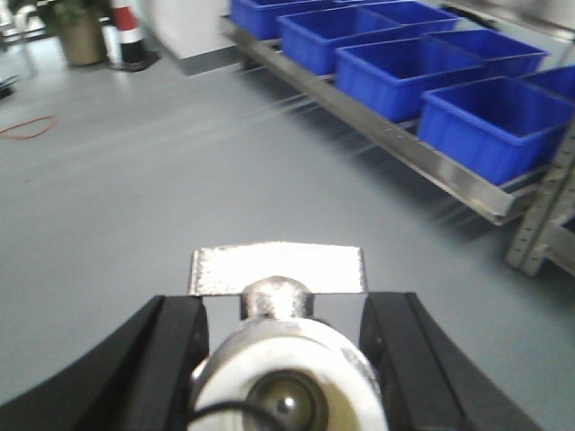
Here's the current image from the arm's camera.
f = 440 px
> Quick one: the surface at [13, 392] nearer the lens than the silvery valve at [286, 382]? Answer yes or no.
no
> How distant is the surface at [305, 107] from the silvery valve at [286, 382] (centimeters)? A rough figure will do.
Looks like 218 centimeters.
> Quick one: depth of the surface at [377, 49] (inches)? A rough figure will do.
Around 70 inches.
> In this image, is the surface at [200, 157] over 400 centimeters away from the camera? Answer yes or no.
no
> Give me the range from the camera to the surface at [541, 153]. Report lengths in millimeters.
Roughly 1390 millimeters.
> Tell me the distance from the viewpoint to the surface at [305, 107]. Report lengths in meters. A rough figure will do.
Looks like 2.23 meters.
